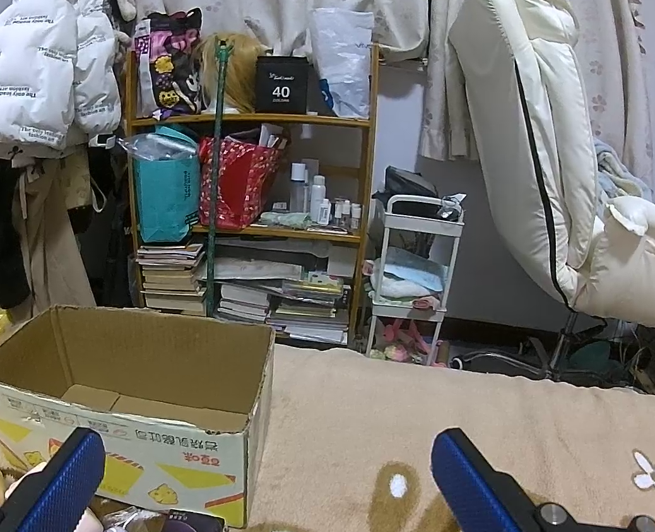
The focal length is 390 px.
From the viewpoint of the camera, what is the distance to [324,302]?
3.880 feet

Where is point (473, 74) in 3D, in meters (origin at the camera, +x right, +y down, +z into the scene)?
(0.415, -0.534, 0.931)

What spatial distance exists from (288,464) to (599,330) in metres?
1.533

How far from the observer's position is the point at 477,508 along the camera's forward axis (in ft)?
0.241

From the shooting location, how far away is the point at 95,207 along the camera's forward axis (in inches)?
42.64

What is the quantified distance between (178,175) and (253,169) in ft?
0.672

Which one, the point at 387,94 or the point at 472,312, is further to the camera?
the point at 472,312

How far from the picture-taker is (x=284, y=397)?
1.390 feet

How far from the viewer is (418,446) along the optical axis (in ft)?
1.213

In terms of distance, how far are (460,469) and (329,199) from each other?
4.012ft

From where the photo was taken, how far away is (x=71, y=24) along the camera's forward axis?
69.0cm

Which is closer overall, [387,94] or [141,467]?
[141,467]

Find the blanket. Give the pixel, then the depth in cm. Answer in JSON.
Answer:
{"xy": [491, 425], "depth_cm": 40.9}

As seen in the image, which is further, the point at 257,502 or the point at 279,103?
the point at 279,103

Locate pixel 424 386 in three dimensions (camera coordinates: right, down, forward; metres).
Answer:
(0.129, 0.152, 0.478)

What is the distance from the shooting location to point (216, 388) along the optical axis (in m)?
0.368

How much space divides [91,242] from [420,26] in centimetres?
126.1

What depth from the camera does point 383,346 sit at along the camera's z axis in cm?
117.0
